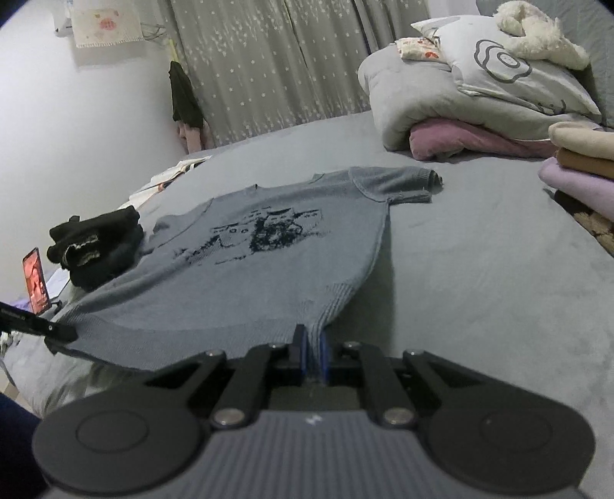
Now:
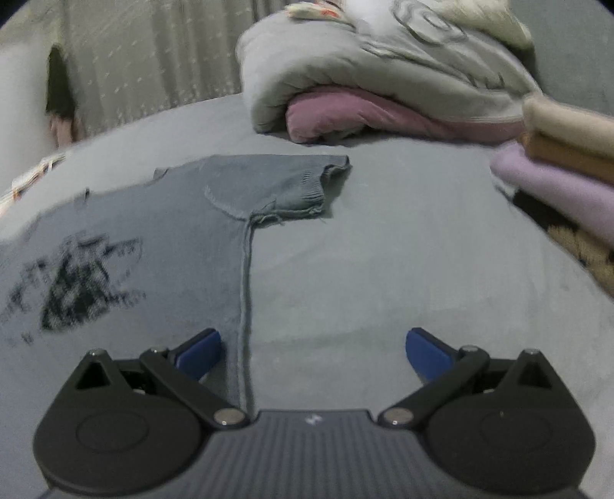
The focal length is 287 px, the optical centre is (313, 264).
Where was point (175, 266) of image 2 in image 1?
[351, 225]
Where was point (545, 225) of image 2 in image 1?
[572, 212]
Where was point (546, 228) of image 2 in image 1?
[572, 214]
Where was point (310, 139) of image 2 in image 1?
[427, 157]
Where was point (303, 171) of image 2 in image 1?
[423, 178]
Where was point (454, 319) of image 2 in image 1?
[495, 250]
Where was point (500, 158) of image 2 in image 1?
[543, 168]
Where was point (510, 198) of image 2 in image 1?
[553, 195]
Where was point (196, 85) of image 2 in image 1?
[318, 101]
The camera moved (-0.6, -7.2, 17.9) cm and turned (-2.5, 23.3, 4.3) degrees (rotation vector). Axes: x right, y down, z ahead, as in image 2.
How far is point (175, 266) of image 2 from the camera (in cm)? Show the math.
Match in image 1: (351, 225)
Lens distortion: too large to triangulate
Depth: about 20.5 cm
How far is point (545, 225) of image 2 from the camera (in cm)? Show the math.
Match in image 1: (572, 212)
Lens distortion: too large to triangulate
Depth: about 20.7 cm
